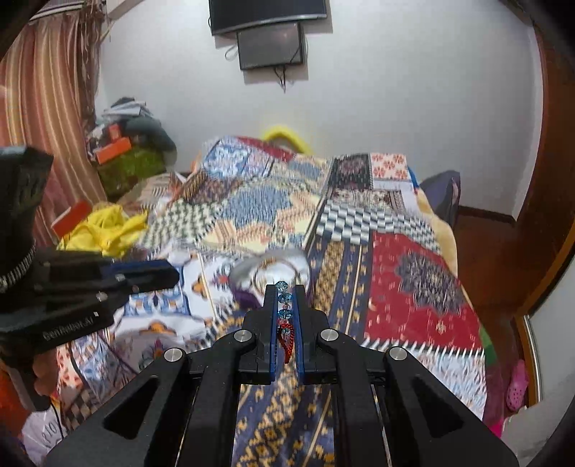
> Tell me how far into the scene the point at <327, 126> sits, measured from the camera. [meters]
about 1.260m
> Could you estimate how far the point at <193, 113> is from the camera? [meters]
about 1.376m
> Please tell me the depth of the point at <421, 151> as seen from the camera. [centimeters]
about 116.8cm
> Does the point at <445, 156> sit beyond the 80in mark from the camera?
no
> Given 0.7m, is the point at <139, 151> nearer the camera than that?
no
